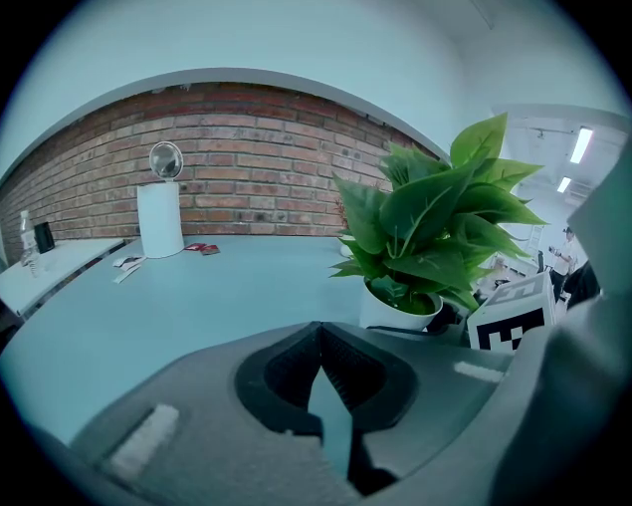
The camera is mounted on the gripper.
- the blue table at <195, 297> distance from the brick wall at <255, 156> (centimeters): 56.1
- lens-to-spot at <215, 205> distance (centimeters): 54.1
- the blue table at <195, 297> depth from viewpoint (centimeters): 23.2
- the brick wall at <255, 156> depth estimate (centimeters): 52.8
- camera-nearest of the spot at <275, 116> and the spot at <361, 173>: spot at <275, 116>
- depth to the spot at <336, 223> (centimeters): 75.7
